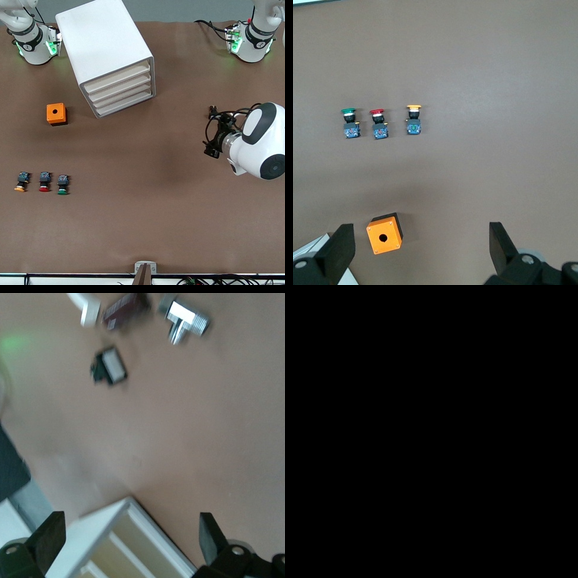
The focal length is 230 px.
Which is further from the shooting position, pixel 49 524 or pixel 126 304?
pixel 126 304

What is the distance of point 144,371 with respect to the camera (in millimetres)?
331

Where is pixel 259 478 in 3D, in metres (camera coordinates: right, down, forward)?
(0.162, 0.060, 0.314)

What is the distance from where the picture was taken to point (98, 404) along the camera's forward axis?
42.1cm

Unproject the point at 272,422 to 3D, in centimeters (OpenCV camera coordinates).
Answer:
(15.3, -1.6, 26.7)

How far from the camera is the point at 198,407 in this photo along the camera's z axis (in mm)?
313

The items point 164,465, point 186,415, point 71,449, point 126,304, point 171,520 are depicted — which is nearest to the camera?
point 126,304

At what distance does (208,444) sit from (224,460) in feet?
0.107

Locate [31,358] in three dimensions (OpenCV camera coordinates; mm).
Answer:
(-223, -154, 465)

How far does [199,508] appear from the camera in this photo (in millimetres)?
412

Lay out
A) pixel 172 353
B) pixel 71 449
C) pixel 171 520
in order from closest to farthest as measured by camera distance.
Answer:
1. pixel 172 353
2. pixel 171 520
3. pixel 71 449

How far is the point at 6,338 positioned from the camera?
47.7 cm

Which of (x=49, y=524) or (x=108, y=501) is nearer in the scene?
(x=49, y=524)

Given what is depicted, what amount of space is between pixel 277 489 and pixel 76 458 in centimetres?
42.8

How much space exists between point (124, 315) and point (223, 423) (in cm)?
18.3

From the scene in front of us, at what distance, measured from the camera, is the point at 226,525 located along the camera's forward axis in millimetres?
395

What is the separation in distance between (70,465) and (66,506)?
0.233m

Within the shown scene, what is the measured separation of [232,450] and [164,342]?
171 mm

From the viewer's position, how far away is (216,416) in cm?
30.4

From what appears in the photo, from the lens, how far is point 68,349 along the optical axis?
1.292 ft

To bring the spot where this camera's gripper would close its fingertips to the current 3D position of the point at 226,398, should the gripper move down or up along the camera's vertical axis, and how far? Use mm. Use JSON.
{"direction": "up", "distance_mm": 110}

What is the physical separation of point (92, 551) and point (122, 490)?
0.484 ft

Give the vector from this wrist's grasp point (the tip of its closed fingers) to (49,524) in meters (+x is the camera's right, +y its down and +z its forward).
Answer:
(-0.045, -0.014, -0.034)

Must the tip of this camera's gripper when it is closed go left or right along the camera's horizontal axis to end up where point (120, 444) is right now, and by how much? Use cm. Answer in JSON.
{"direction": "left", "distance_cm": 3.5}

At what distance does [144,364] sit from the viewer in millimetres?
325

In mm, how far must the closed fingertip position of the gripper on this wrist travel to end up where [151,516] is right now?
365

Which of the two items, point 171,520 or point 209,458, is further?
point 171,520
